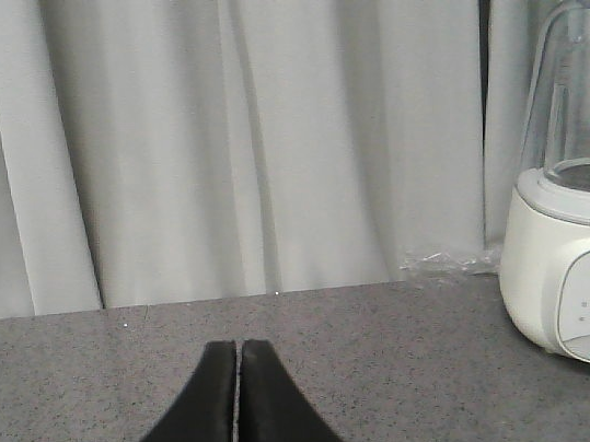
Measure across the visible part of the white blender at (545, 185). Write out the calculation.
Actual size ≈ 33.7 cm
Opposite edges: (545, 24), (545, 347)
Size in the image = 347 - 24 = 323 px
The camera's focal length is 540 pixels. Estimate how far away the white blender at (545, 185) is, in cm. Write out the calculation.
Distance = focal length · actual size / size in the image = 540 · 33.7 / 323 = 56.3 cm
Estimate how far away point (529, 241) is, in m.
0.577
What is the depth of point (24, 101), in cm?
65.5
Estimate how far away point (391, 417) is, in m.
0.537
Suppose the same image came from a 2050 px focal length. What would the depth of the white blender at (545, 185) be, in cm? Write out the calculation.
Distance = focal length · actual size / size in the image = 2050 · 33.7 / 323 = 213.9 cm
